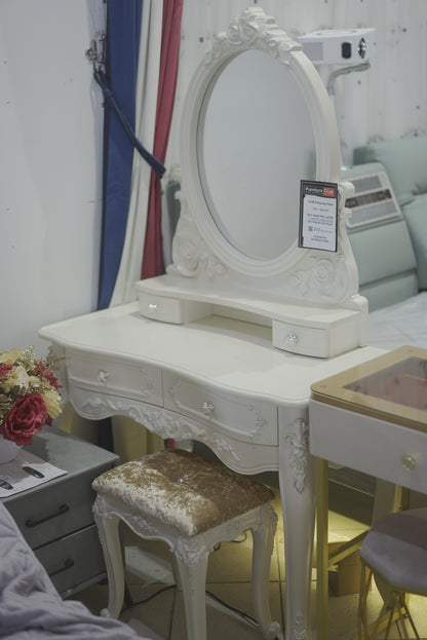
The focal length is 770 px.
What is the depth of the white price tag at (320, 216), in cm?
199.9
